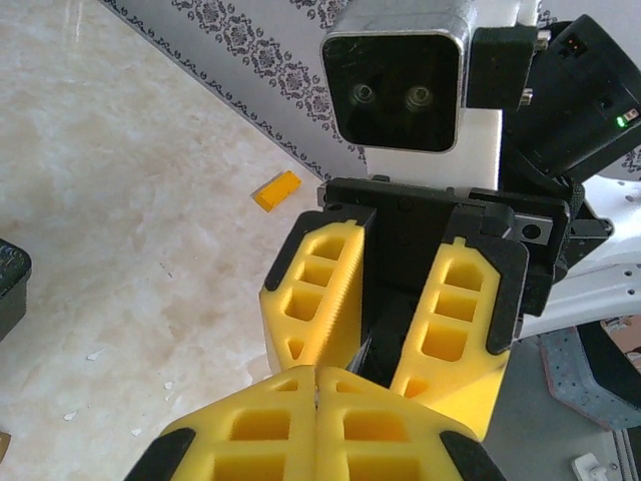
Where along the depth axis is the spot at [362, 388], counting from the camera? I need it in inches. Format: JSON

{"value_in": 3.1}

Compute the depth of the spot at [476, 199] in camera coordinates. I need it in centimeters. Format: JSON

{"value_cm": 14.2}

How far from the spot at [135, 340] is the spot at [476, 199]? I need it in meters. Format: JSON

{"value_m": 0.353}

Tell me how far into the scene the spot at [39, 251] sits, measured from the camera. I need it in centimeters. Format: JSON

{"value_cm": 38.1}

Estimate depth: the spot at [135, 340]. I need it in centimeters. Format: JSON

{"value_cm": 38.3}

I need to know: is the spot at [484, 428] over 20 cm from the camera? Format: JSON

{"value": false}

